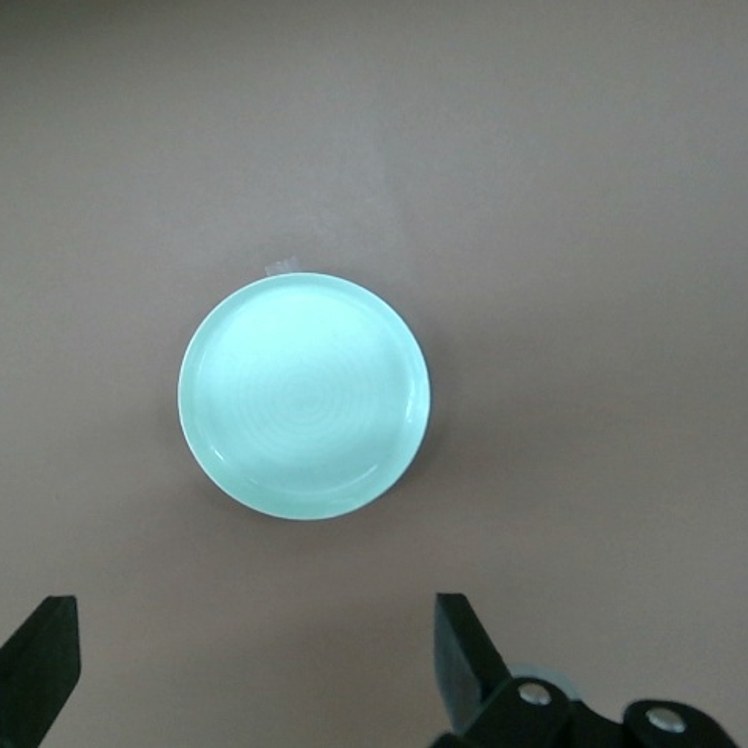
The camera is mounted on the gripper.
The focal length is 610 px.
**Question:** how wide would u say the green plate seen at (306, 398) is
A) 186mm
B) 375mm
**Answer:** A

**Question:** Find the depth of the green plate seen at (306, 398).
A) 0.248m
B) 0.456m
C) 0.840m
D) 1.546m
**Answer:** B

